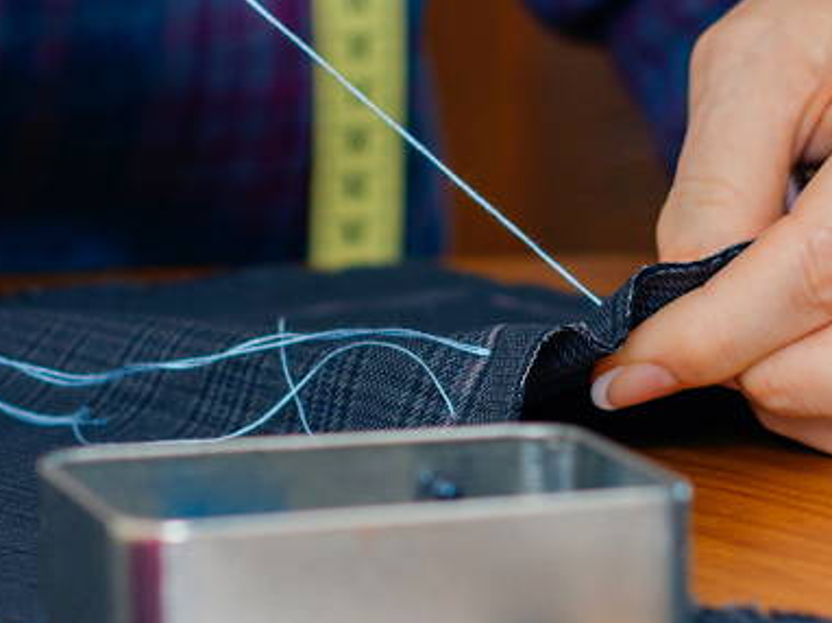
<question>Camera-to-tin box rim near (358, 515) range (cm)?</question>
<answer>The depth is 40.9 centimeters.</answer>
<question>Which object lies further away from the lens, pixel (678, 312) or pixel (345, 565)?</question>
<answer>The farther one is pixel (678, 312).</answer>
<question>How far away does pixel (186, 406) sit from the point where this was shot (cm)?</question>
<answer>60.3 centimeters.</answer>
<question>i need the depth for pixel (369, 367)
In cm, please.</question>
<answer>The camera is 57.7 centimeters from pixel (369, 367).</answer>
